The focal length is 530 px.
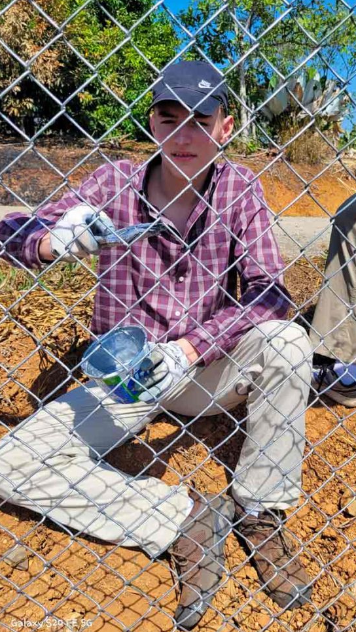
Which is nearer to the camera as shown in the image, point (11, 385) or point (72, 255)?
point (72, 255)

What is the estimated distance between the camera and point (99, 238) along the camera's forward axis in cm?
128

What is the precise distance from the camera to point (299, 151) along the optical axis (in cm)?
774

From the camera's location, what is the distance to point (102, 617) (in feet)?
5.30

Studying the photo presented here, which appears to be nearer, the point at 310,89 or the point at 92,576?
the point at 92,576

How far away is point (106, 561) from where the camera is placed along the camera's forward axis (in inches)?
69.9

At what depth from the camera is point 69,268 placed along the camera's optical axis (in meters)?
3.19

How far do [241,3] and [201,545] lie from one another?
797 cm

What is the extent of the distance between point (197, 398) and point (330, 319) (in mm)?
805

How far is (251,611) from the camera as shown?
1700 mm

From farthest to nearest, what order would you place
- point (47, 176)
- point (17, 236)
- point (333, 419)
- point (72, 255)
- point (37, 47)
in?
point (37, 47), point (47, 176), point (333, 419), point (17, 236), point (72, 255)

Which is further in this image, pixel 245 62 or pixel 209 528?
pixel 245 62

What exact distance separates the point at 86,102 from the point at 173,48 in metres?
1.79

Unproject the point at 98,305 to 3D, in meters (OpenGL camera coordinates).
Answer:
(-0.31, 0.04, -2.08)

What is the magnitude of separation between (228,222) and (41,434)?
3.46 feet

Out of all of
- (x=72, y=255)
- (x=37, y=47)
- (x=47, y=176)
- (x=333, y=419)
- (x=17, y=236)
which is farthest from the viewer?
(x=37, y=47)

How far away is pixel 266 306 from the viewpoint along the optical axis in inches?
71.2

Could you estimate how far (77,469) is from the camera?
1886mm

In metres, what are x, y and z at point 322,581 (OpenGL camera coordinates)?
(0.49, -0.91, -1.80)

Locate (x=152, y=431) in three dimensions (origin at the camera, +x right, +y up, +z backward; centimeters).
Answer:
(-11, -50, -230)

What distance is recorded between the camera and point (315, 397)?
2.51 meters

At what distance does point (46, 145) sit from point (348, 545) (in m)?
7.04

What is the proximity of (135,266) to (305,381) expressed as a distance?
77 cm
